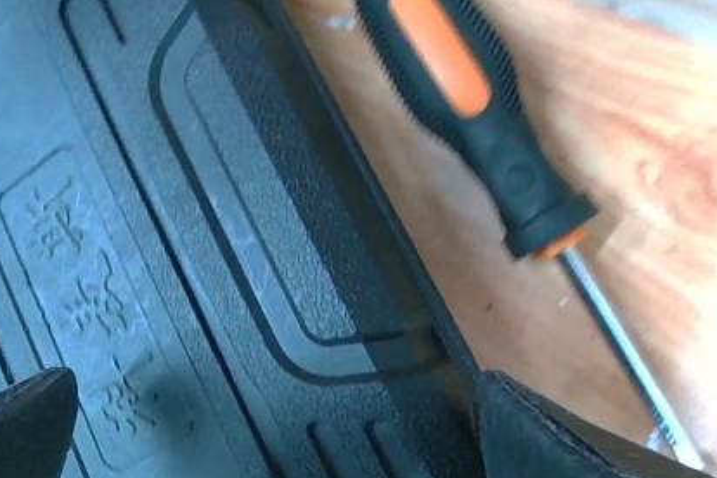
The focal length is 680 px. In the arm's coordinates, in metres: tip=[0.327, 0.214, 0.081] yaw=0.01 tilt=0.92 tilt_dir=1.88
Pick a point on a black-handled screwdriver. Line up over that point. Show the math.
Black-handled screwdriver: pixel (451, 68)
Spot straight below the gripper: (272, 387)
Error right in the image ≈ 0.034 m
Error up in the image ≈ 0.077 m
Image right, in the arm's axes = (cos(yaw), sin(yaw)) = (cos(0.01), sin(0.01)) = (1.000, 0.010)
Image up, in the arm's axes = (-sin(yaw), cos(yaw)) = (-0.010, 1.000)
Move = error right * image right + error up * image up = 0.034 * (1.000, 0.010) + 0.077 * (-0.010, 1.000) = (0.033, 0.077) m
New position = tip + move = (0.327, 0.214) + (0.033, 0.077) = (0.360, 0.291) m
Length of the move = sqrt(0.033^2 + 0.077^2) = 0.084 m
Already lined up (within 0.02 m)? 0.084 >= 0.02, so no
